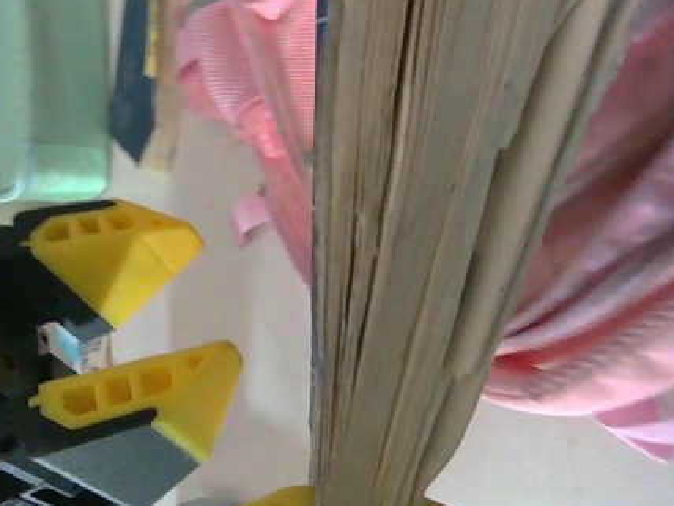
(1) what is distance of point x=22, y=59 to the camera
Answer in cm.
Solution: 61.2 cm.
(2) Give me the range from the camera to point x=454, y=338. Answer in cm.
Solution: 6.5 cm.
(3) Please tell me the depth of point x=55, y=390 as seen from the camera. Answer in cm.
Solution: 18.9 cm.
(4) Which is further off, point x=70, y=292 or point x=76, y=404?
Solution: Point x=70, y=292.
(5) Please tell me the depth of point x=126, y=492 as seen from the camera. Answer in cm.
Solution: 20.1 cm.
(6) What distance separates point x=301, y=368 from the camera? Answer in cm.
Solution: 43.6 cm.
